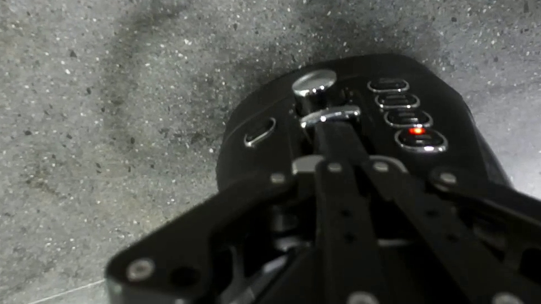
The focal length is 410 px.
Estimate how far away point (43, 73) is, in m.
0.265
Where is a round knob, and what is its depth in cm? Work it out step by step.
Pixel: (315, 91)
Endpoints: (311, 71), (321, 109)
Size in the image = √((321 - 311)² + (109 - 71)²) = 39 px
Real size ≈ 1.9 cm
Depth = focal length × real size / size in the image = 410 × 1.9 / 39 = 20.0 cm
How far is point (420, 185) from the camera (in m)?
0.122
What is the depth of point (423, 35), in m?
0.261
